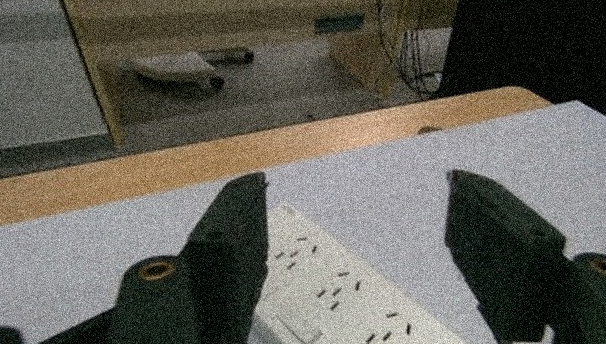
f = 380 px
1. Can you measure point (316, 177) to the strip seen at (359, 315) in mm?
About 171 mm.
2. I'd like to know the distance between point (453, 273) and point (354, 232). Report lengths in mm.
About 89 mm.
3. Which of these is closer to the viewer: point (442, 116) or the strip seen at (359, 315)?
The strip seen at (359, 315).
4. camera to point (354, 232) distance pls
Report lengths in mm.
About 333 mm.
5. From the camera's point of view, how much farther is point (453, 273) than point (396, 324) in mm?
About 61 mm.
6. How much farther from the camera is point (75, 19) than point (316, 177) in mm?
About 783 mm.
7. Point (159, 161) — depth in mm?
About 433 mm.
